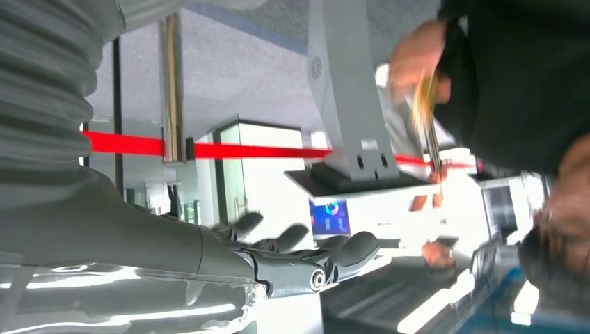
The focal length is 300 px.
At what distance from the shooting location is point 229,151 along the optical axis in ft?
2.986
